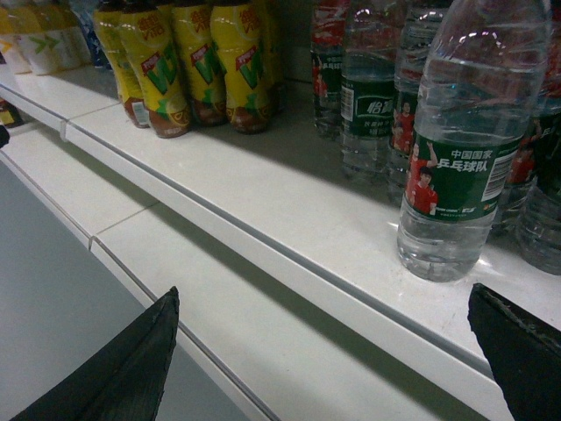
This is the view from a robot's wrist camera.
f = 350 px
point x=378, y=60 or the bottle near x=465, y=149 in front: the bottle near x=465, y=149
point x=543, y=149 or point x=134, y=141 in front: point x=543, y=149
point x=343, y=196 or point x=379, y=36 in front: point x=379, y=36
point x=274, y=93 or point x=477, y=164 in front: point x=477, y=164
